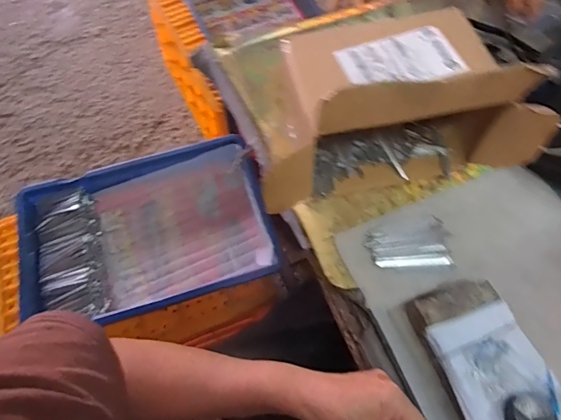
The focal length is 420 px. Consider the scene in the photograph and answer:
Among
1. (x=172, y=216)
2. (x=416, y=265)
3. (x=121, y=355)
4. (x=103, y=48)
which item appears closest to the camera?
(x=121, y=355)

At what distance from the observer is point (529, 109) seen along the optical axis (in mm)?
455

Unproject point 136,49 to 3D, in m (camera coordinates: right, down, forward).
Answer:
(-0.475, -0.531, 1.343)

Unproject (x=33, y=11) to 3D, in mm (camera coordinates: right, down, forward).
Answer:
(-838, -677, 1363)

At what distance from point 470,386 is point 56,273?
632 millimetres

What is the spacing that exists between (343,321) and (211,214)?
0.385 meters

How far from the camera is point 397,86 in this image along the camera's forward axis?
382 mm

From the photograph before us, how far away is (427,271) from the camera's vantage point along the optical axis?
51.7 centimetres

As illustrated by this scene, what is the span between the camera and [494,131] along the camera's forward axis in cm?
50.1

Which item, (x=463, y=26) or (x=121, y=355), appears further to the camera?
(x=463, y=26)

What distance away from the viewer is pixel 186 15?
3.379 feet

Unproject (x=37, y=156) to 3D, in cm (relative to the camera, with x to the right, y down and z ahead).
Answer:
(-67.4, -15.2, 114.8)

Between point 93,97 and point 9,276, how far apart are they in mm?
674

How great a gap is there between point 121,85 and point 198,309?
0.829 m

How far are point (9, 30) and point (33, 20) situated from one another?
81 mm

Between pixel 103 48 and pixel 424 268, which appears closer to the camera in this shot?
pixel 424 268

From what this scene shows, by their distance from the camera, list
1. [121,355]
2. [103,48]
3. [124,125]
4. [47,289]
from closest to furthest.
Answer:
[121,355]
[47,289]
[124,125]
[103,48]

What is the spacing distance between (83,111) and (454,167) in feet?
3.493

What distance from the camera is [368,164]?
566mm

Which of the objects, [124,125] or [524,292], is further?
[124,125]

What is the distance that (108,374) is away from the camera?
1.047ft

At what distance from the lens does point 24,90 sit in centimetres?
123.1

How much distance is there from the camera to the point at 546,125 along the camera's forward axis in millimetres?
469
